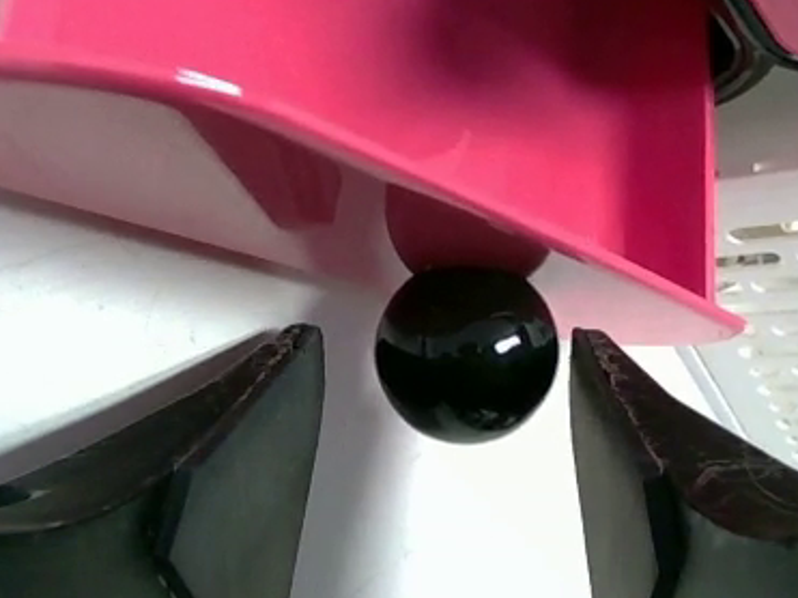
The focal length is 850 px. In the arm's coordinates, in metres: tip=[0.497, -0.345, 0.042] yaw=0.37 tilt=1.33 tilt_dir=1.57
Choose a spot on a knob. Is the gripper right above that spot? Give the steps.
Knob: at (465, 351)
Spot straight below the gripper: (444, 346)
Gap right in the picture: about -0.014 m (measured parallel to the ground, though from here the point appears right of the landing spot)
Gap up in the picture: about -0.004 m
Picture right, in the arm's axes = (cos(yaw), sin(yaw)) = (cos(0.37), sin(0.37)) = (0.932, 0.362)
Picture up, in the arm's axes = (-sin(yaw), cos(yaw)) = (-0.362, 0.932)
Move = gap right * picture right + gap up * picture up = -0.014 * (0.932, 0.362) + (-0.004) * (-0.362, 0.932) = (-0.012, -0.009) m
Goal = tip + move = (0.497, -0.345) + (-0.012, -0.009) = (0.485, -0.354) m
Length of the move = sqrt((-0.012)^2 + (-0.009)^2) = 0.015 m
Lined up (within 0.02 m)? 0.015 < 0.02, so yes
